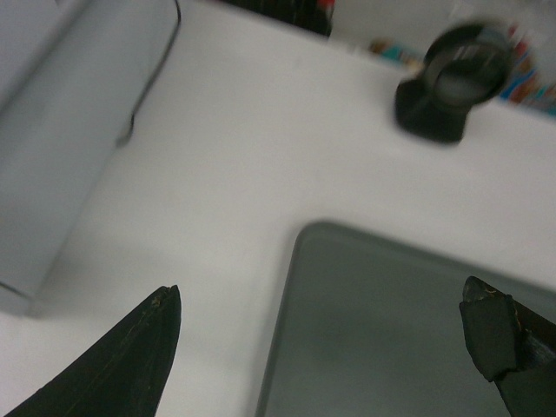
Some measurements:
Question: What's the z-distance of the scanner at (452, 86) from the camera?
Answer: 38.1 centimeters

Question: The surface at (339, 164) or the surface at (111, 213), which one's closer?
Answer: The surface at (111, 213)

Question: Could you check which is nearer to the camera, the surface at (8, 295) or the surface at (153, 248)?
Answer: The surface at (8, 295)

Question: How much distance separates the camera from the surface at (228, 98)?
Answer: 41.7 centimeters

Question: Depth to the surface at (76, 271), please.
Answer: 28.6 centimeters

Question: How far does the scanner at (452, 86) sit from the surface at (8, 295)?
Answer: 44.7 centimeters

